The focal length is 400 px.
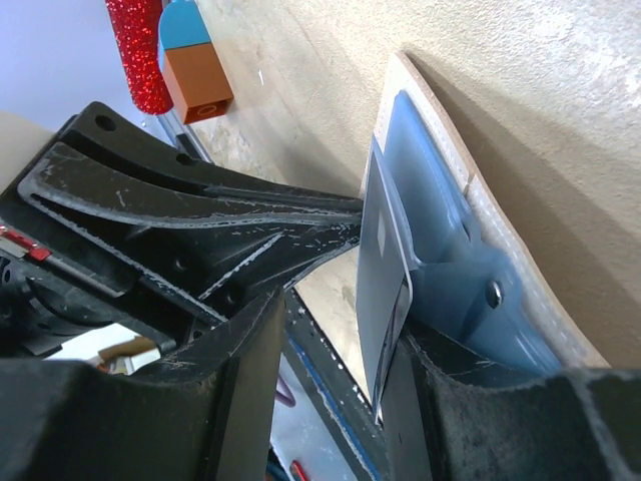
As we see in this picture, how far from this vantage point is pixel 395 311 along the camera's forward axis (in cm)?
11.1

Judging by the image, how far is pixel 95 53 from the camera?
476 millimetres

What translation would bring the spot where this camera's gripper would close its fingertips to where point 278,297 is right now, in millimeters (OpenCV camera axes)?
(-15, -1, -15)

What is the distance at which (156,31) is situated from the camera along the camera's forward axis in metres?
0.301

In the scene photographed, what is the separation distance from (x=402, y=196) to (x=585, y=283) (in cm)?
5.5

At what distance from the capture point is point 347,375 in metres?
0.277

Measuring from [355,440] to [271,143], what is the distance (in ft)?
0.755

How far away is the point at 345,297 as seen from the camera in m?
0.233

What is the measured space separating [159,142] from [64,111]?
46.1cm

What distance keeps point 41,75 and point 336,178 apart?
0.469 m

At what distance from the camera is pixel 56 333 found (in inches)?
7.55

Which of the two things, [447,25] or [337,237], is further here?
[337,237]

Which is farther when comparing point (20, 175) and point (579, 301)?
point (20, 175)

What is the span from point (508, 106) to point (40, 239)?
5.82 inches

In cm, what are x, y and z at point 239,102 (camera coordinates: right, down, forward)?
(-5.7, -9.3, 25.4)

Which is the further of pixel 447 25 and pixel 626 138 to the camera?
pixel 447 25

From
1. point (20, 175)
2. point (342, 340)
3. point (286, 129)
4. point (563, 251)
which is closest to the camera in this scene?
point (563, 251)

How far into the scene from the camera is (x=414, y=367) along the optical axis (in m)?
0.075

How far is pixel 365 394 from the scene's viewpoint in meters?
0.265

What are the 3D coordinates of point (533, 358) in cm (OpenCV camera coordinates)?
(4.6, 2.5, 8.8)

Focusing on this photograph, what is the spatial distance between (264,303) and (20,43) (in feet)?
1.638

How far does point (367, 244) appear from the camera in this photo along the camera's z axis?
5.71 inches

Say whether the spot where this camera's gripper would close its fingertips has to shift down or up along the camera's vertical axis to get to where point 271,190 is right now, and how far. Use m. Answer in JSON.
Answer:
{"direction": "up", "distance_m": 0.040}

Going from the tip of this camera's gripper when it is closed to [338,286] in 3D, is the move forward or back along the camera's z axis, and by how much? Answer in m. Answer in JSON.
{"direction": "forward", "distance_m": 0.085}

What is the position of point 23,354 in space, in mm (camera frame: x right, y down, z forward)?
(-161, 57, 205)

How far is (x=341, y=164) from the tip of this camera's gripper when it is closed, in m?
0.063

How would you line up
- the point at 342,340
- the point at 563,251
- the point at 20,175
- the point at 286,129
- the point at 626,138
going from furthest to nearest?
the point at 342,340, the point at 286,129, the point at 20,175, the point at 563,251, the point at 626,138
